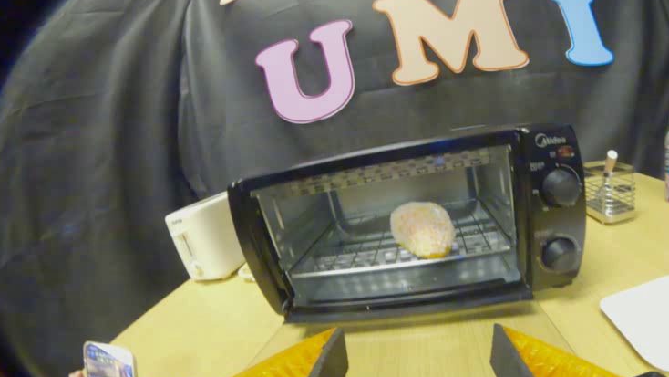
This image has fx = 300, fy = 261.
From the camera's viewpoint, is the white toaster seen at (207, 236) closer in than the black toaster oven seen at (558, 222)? No
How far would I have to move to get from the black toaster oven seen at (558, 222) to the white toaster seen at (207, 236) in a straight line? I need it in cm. Looks like 56.9 cm.
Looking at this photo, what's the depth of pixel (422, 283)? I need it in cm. Maybe 29.3 cm.
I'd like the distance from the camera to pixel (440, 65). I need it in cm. Around 63.2 cm.
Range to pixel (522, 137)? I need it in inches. Approximately 8.0 in.
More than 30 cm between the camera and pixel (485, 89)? Yes
